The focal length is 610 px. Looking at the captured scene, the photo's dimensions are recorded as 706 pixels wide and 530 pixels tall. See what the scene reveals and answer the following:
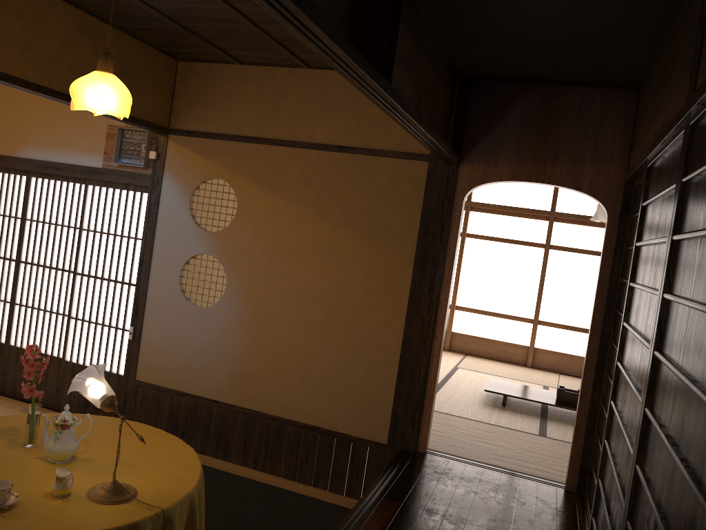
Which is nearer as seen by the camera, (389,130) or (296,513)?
(296,513)

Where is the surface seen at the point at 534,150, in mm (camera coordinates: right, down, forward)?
(1195, -634, 4020)

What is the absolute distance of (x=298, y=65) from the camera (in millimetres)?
4545

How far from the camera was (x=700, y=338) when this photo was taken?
4.99ft

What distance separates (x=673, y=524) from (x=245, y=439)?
360 cm

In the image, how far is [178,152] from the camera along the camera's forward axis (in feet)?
16.0

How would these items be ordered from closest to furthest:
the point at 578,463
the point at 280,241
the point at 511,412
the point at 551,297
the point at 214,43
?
the point at 578,463, the point at 214,43, the point at 280,241, the point at 511,412, the point at 551,297

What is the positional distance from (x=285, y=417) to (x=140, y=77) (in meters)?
2.74

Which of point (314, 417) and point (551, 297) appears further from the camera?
point (551, 297)

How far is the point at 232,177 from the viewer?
4.73m

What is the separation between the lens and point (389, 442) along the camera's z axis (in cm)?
429

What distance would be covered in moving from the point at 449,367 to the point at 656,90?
4.78 m

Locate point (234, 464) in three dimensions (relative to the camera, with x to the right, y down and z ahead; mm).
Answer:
(-900, 1654, 4653)

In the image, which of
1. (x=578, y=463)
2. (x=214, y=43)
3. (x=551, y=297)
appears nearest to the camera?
(x=578, y=463)

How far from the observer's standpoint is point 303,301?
4518 mm

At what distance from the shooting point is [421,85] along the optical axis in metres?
3.28

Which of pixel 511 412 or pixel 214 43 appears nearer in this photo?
pixel 214 43

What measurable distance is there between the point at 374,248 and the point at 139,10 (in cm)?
216

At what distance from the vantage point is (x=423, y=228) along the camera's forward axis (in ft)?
13.9

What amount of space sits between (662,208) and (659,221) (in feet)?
0.18

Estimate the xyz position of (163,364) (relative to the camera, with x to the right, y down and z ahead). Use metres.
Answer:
(-1.52, 0.93, 4.89)

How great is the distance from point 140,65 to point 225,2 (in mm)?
1418

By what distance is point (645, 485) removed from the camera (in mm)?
1840
